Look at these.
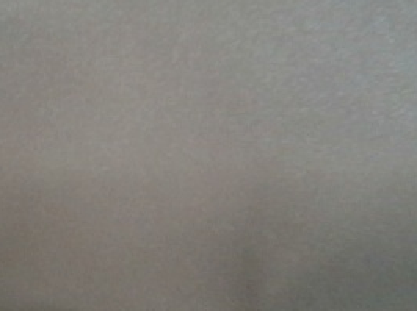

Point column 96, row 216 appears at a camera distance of 142 millimeters.
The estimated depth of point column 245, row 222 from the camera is 146 millimeters.
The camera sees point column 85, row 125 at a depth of 138 millimeters.
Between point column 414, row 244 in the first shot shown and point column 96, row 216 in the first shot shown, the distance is 75 millimeters.
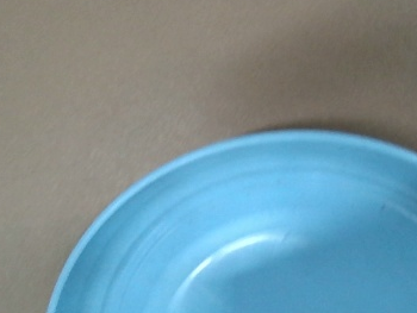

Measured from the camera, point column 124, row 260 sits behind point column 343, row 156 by 32 millimeters.
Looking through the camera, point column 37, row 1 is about 196 millimeters away.
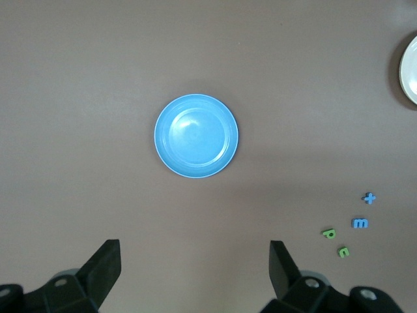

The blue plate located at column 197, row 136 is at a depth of 621 millimeters.
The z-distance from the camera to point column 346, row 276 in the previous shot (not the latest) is 175 millimeters.
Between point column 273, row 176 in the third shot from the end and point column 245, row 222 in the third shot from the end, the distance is 13 millimeters.
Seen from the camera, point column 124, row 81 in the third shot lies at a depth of 603 millimeters.
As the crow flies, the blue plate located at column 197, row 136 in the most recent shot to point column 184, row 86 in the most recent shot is 123 millimeters.
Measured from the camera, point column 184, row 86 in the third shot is 609 millimeters away.
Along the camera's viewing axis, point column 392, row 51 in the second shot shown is 168 millimeters out.
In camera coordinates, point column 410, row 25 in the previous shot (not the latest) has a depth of 166 millimeters.
